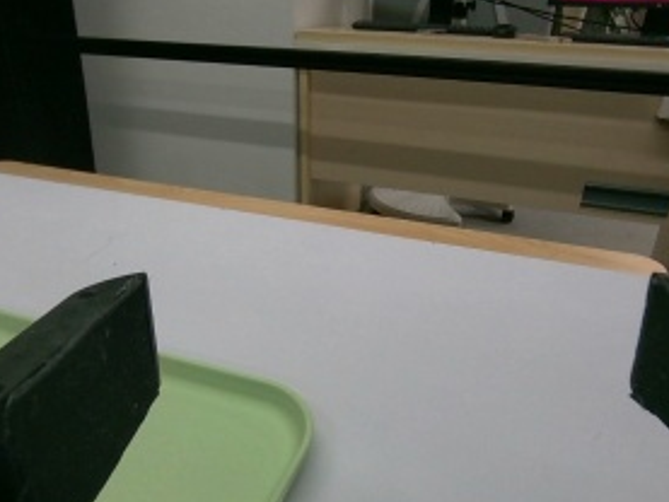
which is deeper the spot at pixel [633, 488] or the spot at pixel [573, 44] -> The spot at pixel [573, 44].
At what distance from the camera does the spot at pixel [252, 61] appear? -> 42.0 in.
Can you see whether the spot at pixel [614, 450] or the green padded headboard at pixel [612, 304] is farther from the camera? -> This photo doesn't show any green padded headboard.
From this vantage point, how far off is the wooden desk at pixel [563, 104]? -> 45.8 in.
